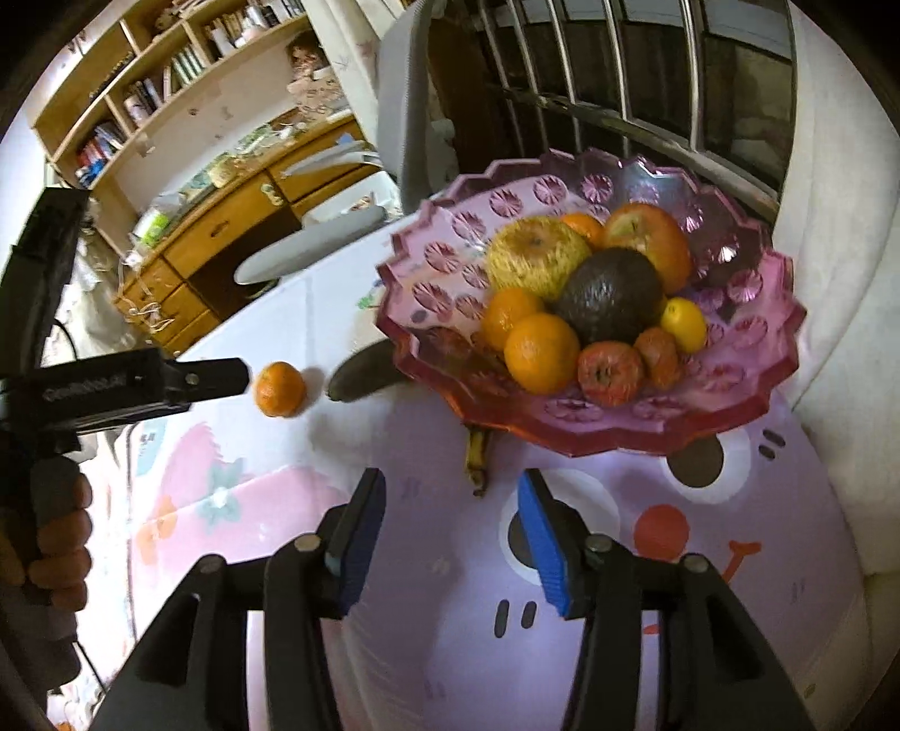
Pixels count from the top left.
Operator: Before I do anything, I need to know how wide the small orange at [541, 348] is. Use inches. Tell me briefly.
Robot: It measures about 1.5 in.
